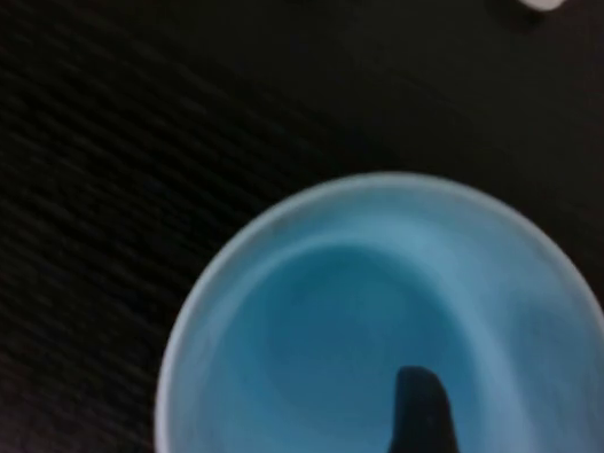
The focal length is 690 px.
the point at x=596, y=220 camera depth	0.209 metres
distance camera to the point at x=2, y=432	0.195 metres
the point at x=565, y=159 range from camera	0.210 metres
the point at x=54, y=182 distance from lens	0.200 metres
